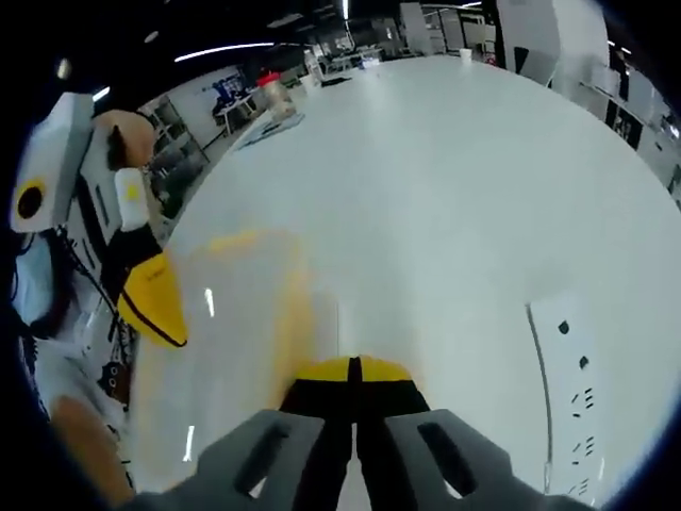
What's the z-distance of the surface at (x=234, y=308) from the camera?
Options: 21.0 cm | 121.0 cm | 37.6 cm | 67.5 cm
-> 21.0 cm
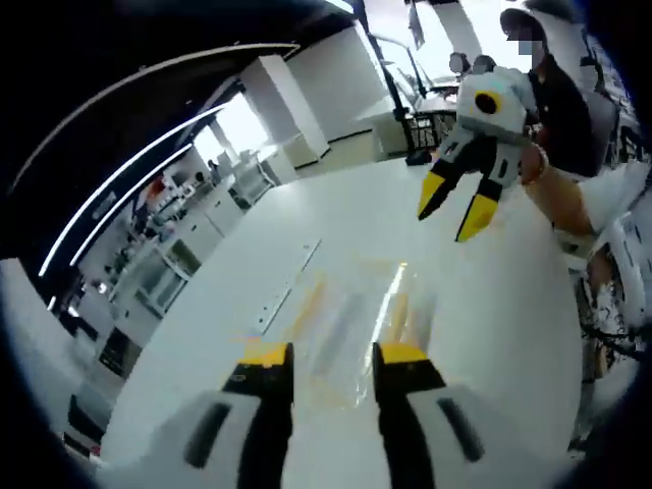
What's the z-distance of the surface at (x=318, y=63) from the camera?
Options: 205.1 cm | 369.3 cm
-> 369.3 cm
